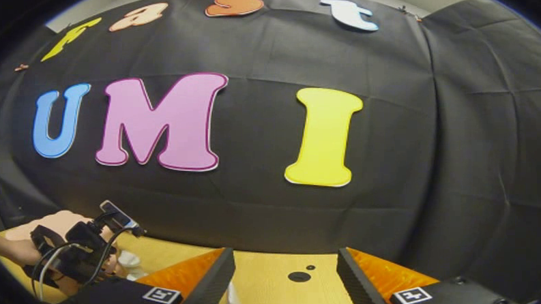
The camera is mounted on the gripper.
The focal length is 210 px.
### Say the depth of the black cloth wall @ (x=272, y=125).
462 millimeters.

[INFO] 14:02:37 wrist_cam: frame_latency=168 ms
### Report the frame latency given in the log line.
168 ms

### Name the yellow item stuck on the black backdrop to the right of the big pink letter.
a letter I

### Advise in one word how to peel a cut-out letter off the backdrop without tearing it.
gently

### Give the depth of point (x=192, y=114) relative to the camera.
446 millimeters.

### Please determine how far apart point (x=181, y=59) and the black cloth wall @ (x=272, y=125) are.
318 millimeters.

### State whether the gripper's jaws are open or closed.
open

